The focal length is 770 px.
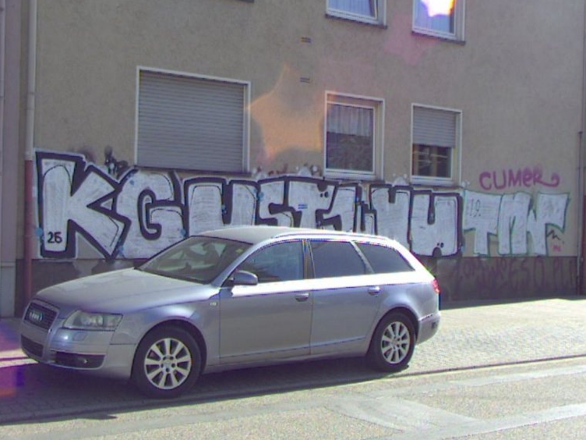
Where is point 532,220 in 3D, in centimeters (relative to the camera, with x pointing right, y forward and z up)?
(506, 1750, -1)

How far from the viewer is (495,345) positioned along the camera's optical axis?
10153 mm

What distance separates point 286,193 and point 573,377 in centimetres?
606

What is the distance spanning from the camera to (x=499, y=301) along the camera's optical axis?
49.1 ft

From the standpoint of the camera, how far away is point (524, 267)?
17.4 metres

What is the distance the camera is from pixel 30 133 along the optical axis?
407 inches

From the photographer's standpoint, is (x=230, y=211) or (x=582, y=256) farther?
(x=582, y=256)

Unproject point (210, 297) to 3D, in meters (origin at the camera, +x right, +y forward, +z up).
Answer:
(-0.78, 7.06, -0.69)

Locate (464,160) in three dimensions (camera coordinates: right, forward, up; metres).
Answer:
(3.33, 16.02, 1.14)

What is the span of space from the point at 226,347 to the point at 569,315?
26.3 feet

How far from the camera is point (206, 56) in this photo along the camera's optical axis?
12.2 meters

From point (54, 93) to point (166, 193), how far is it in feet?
7.43

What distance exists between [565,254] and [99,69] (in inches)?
460

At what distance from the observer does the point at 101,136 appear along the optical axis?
36.2 ft

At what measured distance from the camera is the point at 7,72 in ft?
33.1

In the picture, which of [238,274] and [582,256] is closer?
[238,274]

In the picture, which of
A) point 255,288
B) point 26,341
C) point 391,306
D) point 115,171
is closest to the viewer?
point 26,341

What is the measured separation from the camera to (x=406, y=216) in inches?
590

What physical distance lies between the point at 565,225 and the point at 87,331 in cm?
1407

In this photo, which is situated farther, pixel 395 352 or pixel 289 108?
pixel 289 108

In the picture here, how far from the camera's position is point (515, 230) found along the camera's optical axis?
17.1 metres

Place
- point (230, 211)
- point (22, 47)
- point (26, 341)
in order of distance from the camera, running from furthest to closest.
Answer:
point (230, 211) → point (22, 47) → point (26, 341)

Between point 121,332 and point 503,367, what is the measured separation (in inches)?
179
